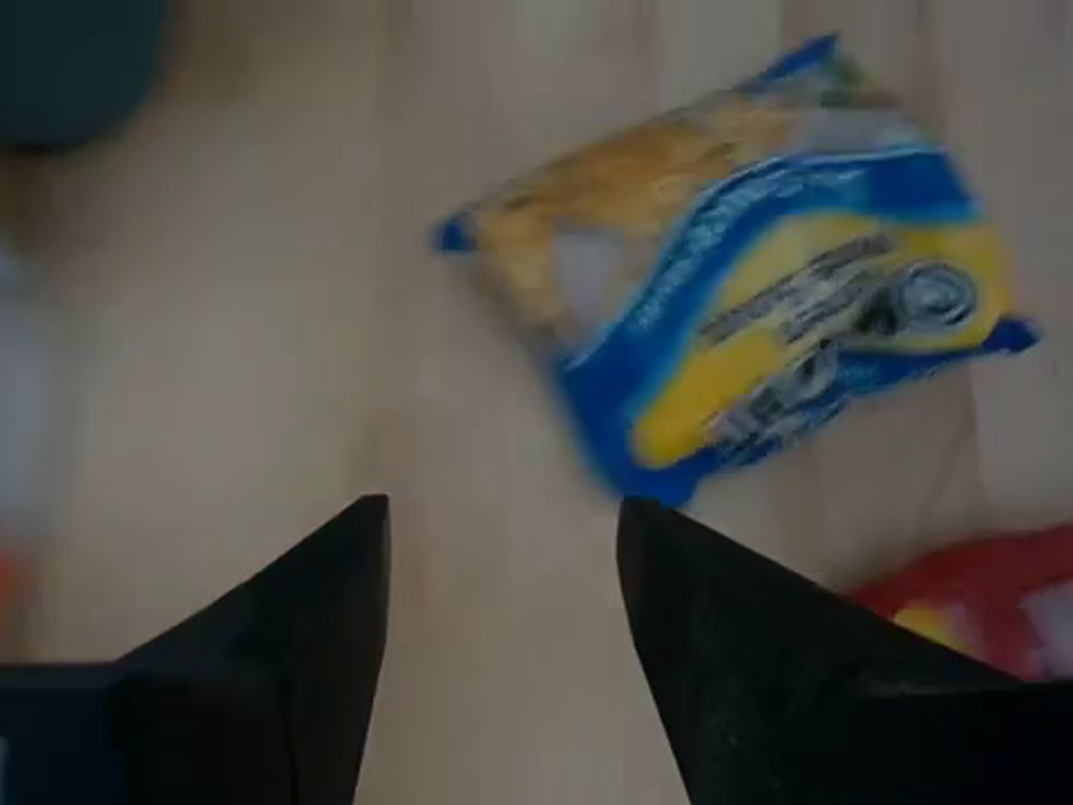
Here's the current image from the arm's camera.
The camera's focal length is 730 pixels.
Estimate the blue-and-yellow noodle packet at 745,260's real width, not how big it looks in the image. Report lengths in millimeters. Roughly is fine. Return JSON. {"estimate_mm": 117}
